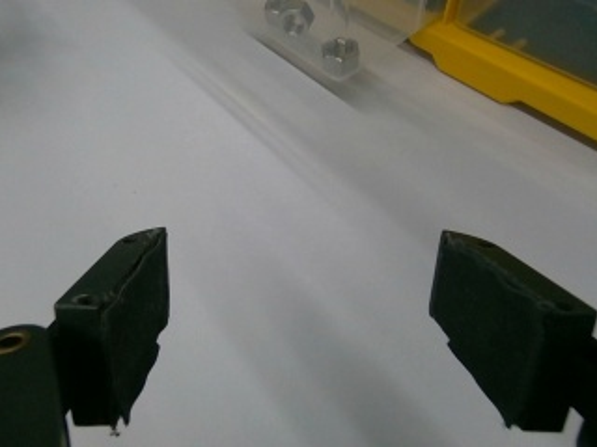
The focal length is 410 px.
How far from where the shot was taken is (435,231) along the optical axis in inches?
8.44

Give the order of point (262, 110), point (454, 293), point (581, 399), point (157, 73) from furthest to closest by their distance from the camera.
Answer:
point (157, 73) > point (262, 110) > point (454, 293) > point (581, 399)

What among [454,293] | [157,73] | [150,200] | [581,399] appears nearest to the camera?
[581,399]

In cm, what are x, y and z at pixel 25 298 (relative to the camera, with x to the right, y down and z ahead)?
(-15.2, 4.2, 21.2)

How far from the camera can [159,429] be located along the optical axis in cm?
17.4

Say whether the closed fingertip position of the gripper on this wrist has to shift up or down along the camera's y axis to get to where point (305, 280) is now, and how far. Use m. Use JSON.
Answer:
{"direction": "down", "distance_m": 0.022}

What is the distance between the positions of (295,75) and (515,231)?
0.172 m

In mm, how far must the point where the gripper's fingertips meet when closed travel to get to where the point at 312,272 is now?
97

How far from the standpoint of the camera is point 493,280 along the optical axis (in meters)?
0.085

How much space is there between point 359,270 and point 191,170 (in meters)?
0.121

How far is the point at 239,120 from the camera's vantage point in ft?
0.882

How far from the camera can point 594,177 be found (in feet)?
0.735

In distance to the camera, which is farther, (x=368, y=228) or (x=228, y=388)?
(x=368, y=228)

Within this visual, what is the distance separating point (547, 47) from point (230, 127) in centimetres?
18.9

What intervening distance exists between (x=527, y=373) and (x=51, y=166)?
289 millimetres

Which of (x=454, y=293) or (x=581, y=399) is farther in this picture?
(x=454, y=293)

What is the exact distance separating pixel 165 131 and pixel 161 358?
153 mm

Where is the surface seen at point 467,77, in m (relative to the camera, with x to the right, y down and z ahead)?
(0.106, -0.093, 0.266)

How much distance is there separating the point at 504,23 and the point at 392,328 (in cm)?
19.4

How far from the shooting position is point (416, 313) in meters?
0.193

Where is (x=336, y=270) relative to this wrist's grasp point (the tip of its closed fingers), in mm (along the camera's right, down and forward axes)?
(21, 18, 95)

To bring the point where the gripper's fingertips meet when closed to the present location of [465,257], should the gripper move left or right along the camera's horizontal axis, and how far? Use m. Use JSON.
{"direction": "right", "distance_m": 0.039}

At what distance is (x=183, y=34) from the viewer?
0.327 m

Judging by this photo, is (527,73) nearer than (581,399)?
No

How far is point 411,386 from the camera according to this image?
0.581ft

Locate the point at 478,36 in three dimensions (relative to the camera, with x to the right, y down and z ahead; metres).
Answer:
(0.111, -0.117, 0.263)

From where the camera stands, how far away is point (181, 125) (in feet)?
0.890
